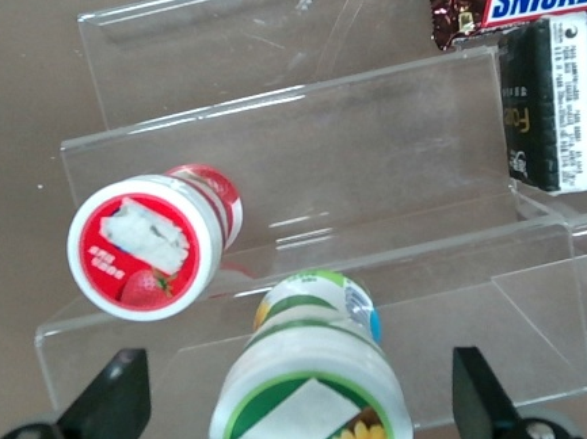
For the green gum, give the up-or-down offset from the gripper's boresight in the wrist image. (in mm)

Down 4mm

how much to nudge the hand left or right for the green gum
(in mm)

Right 4mm

